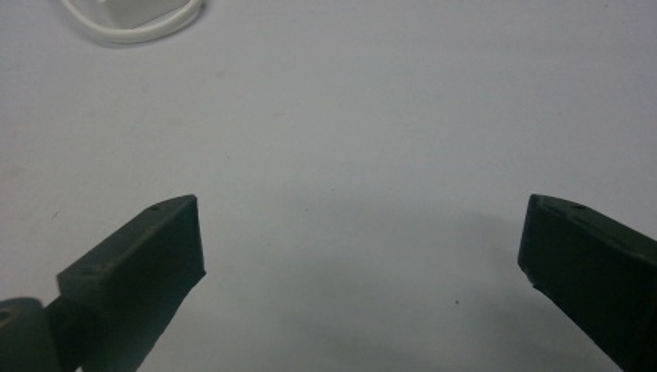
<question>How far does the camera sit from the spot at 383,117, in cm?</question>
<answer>16.6 centimetres.</answer>
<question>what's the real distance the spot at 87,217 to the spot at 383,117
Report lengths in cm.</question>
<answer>14.7 centimetres.</answer>
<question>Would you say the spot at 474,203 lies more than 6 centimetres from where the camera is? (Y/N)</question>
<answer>Y.</answer>
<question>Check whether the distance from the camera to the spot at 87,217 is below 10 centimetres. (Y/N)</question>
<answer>N.</answer>
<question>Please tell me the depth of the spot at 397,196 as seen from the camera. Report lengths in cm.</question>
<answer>13.9 centimetres.</answer>
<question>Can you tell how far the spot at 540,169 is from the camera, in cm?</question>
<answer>13.7 centimetres.</answer>
